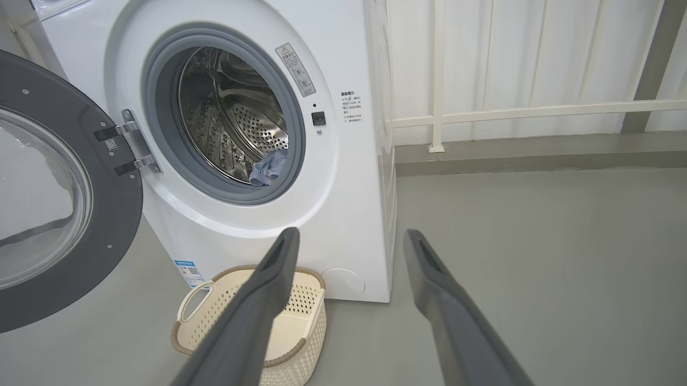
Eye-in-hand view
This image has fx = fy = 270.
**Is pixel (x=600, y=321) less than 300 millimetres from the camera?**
No.

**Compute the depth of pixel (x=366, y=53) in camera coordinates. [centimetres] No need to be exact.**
About 36 centimetres.

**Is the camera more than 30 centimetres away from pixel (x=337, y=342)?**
Yes.

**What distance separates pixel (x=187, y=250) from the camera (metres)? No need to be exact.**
About 0.65 metres.

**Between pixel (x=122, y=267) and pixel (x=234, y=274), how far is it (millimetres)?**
About 618 millimetres.

